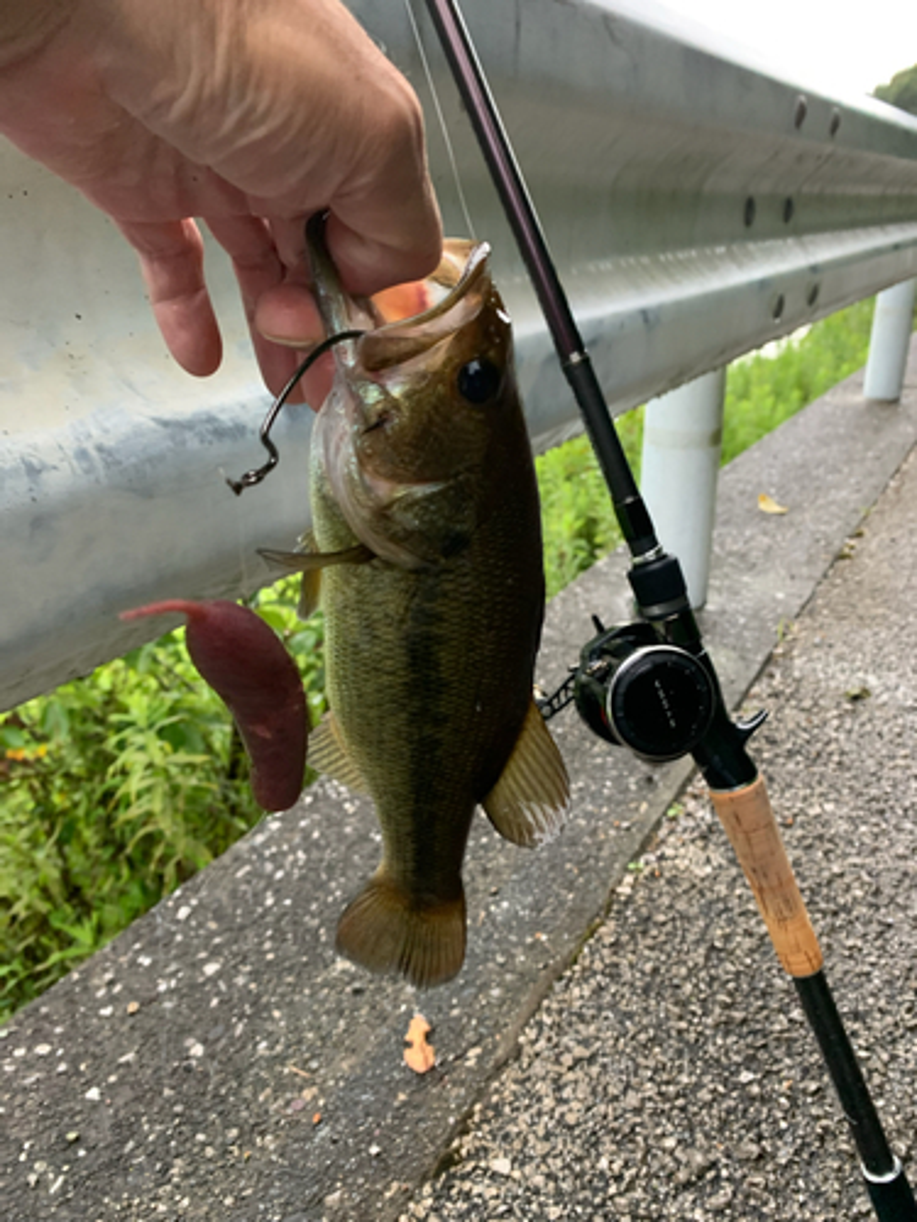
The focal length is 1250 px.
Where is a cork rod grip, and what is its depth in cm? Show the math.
Location: (769, 873)
Opposite edges: (737, 790), (808, 973)
Size in the image = sqrt((808 - 737)**2 + (973 - 790)**2) = 196 px
Physical size ~ 8.7 cm
Depth = focal length * physical size / size in the image = 1250 * 8.7 / 196 = 55.5 cm
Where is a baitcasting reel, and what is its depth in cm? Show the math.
Location: (644, 692)
Opposite edges: (583, 648), (705, 734)
Size in the image = sqrt((705 - 583)**2 + (734 - 648)**2) = 149 px
Physical size ~ 5.7 cm
Depth = focal length * physical size / size in the image = 1250 * 5.7 / 149 = 47.8 cm
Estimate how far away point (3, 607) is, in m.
0.369
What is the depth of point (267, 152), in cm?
34.0
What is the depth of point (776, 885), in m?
0.559
